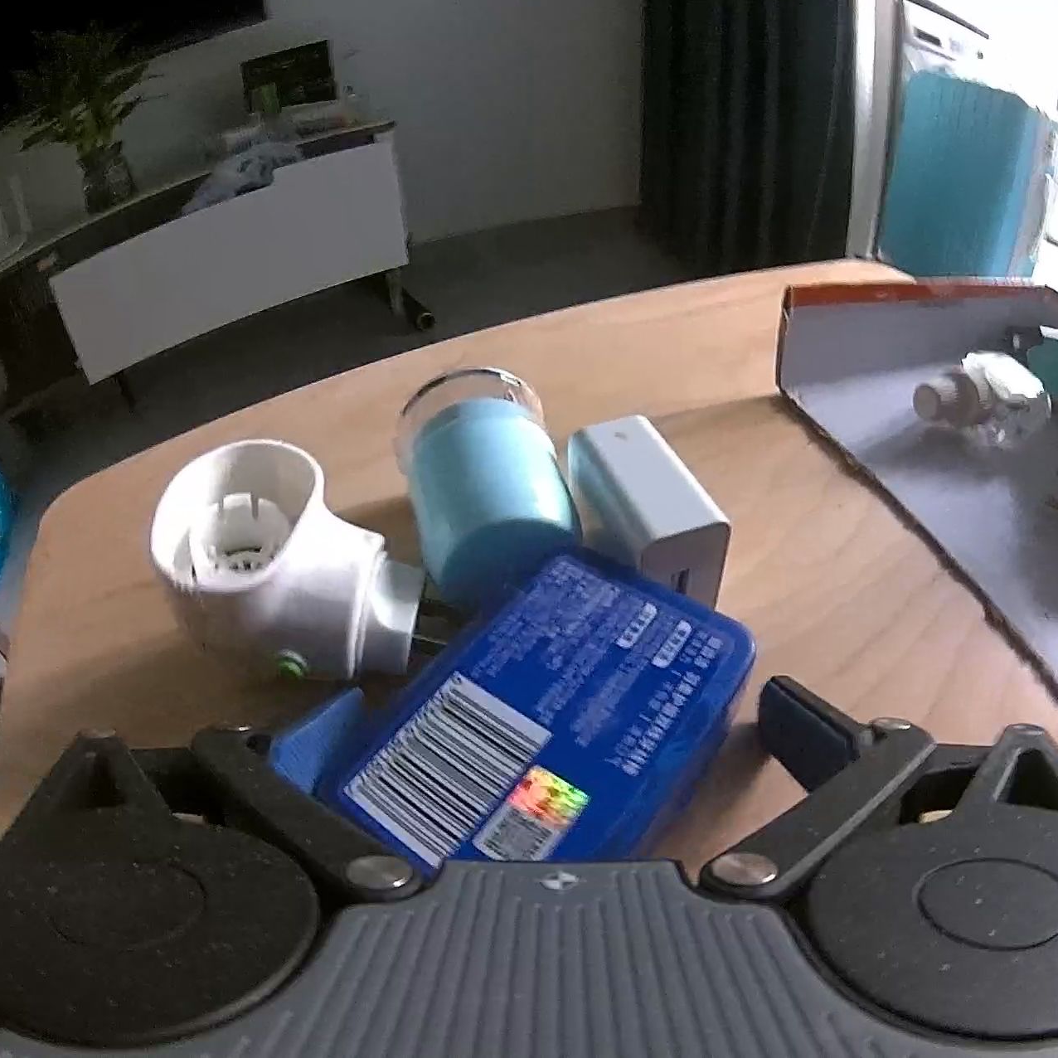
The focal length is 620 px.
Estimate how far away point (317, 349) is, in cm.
110.8
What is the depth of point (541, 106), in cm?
120.7
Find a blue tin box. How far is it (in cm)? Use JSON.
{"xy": [551, 710], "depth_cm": 11.2}
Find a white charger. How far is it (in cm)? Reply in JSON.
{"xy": [651, 495], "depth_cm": 14.3}
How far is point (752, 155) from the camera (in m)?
1.044
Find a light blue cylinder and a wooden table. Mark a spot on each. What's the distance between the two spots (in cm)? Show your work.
Light blue cylinder: pixel (485, 487), depth ≈ 14.6 cm
Wooden table: pixel (817, 561), depth ≈ 18.1 cm
Gap across the image ≈ 9.8 cm
Depth gap = 18.1 - 14.6 = 3.5 cm
Straight-line distance = sqrt(gap across the image^2 + depth gap^2) = sqrt(9.8^2 + 3.5^2) = 10.4 cm
